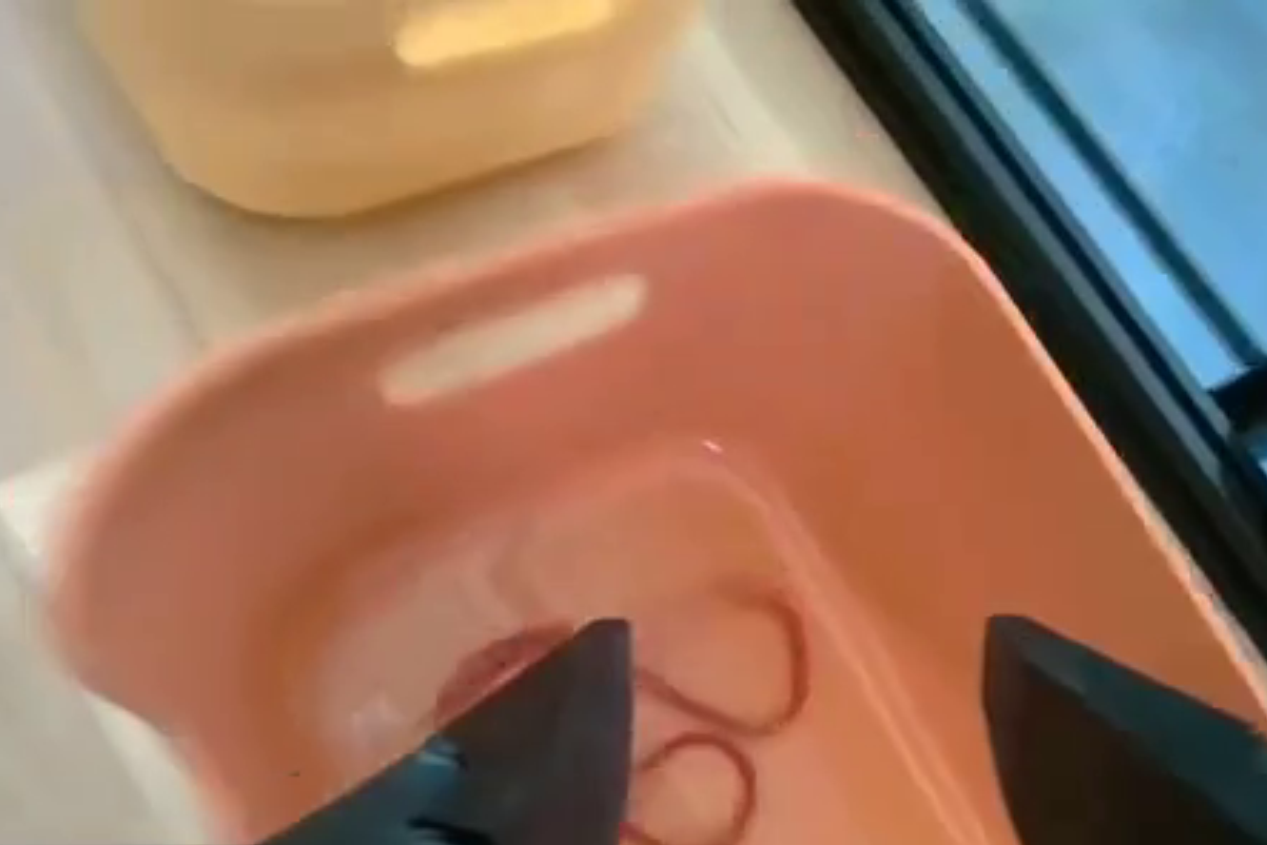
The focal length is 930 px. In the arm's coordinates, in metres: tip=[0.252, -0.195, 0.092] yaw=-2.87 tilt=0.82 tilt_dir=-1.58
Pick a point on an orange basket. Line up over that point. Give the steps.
Orange basket: pixel (714, 426)
Spot straight below the gripper: (631, 774)
Offset right in the picture ≈ 0.012 m
Offset up in the picture ≈ 0.073 m
Picture right, in the arm's axes = (cos(yaw), sin(yaw)) = (cos(-2.87), sin(-2.87)) = (-0.963, -0.268)
Picture up, in the arm's axes = (-sin(yaw), cos(yaw)) = (0.268, -0.963)
Move = offset right * picture right + offset up * picture up = 0.012 * (-0.963, -0.268) + 0.073 * (0.268, -0.963) = (0.008, -0.074) m
New position = tip + move = (0.252, -0.195) + (0.008, -0.074) = (0.260, -0.269) m
Distance to move = sqrt(0.008^2 + (-0.074)^2) = 0.074 m
Lined up to begin with (within 0.02 m)? 0.074 >= 0.02, so no
